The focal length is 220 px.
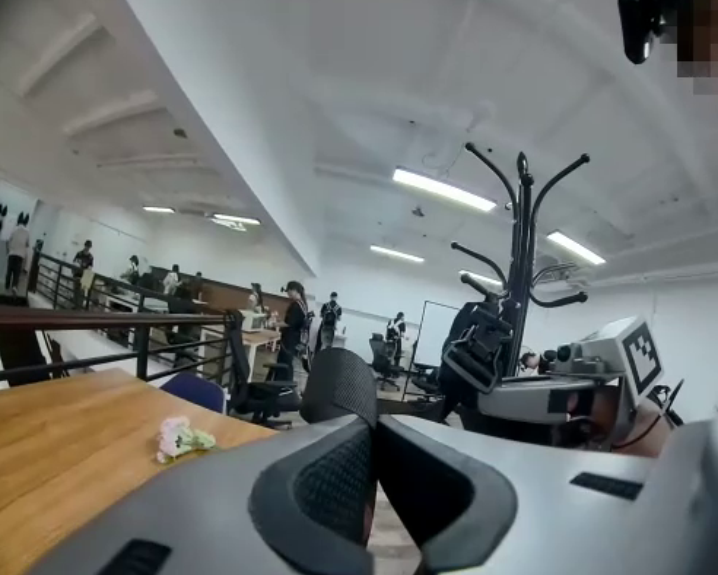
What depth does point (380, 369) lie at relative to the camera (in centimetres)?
435.0

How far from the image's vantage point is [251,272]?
15.805ft

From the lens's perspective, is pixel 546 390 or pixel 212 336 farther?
pixel 212 336

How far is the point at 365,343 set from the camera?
499.5cm

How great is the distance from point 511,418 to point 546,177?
3.630m

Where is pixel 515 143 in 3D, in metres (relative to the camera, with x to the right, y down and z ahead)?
(1.834, -1.784, 2.053)

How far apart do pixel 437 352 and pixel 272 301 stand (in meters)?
3.757

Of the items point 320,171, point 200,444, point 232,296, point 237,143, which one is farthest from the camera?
point 232,296

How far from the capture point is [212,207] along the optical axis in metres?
4.433

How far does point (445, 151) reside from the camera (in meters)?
2.538

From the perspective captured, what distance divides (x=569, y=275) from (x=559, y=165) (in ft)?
7.451

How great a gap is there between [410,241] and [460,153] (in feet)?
9.051

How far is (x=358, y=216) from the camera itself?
15.165 ft

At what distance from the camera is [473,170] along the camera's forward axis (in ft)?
8.788

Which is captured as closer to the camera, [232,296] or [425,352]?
[425,352]

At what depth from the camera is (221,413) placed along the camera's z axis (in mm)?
783

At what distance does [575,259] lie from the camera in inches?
120.54

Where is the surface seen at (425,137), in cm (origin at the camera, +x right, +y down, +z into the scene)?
(79.7, -189.6, 243.4)

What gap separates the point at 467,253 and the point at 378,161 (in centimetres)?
301.4

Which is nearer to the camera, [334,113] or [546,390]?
[546,390]

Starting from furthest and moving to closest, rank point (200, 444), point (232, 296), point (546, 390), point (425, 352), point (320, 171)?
point (232, 296)
point (320, 171)
point (425, 352)
point (200, 444)
point (546, 390)

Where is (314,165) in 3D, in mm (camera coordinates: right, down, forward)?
(-709, -1918, 3251)

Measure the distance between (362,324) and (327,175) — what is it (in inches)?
125.63
